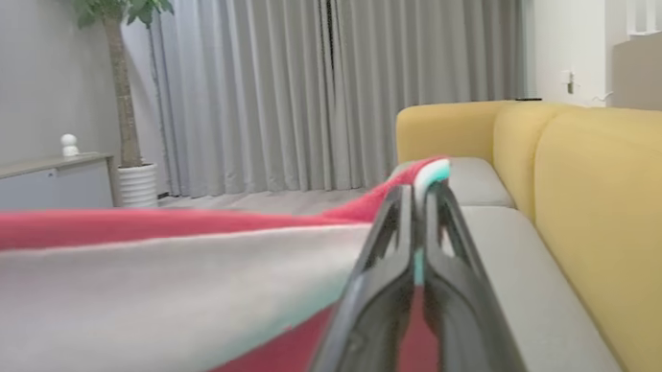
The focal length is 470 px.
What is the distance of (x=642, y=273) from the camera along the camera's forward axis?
610 mm

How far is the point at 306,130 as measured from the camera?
12.556 feet

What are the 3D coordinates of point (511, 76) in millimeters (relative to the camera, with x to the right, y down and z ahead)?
(1351, -826, 3361)

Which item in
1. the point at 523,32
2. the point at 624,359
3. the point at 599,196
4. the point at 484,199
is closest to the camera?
the point at 624,359

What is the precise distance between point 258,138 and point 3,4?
1.76m

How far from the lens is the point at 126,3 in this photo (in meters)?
3.26

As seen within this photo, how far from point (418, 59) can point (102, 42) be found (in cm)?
220.8

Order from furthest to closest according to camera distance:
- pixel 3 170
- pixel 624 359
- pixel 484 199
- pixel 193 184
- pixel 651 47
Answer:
1. pixel 193 184
2. pixel 3 170
3. pixel 484 199
4. pixel 651 47
5. pixel 624 359

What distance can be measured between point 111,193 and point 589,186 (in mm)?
2823

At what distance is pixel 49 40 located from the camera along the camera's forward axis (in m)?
3.07

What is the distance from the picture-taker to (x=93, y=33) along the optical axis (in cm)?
341.6

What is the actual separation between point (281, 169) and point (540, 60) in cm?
215.9

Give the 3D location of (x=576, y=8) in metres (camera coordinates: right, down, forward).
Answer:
(1.047, -0.768, 1.857)

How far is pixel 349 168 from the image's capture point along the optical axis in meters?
3.79

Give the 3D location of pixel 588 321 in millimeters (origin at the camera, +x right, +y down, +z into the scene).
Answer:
(440, 236, 762)

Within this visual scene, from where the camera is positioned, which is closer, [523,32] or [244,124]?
[523,32]

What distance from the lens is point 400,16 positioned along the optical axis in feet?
11.45

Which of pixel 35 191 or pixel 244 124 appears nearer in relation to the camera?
pixel 35 191

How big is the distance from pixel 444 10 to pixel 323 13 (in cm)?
92.5

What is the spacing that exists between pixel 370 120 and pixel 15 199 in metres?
2.22

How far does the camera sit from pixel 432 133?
275.2 cm

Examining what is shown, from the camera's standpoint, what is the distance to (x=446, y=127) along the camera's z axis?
2.71 m

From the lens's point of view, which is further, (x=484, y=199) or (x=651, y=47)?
(x=484, y=199)
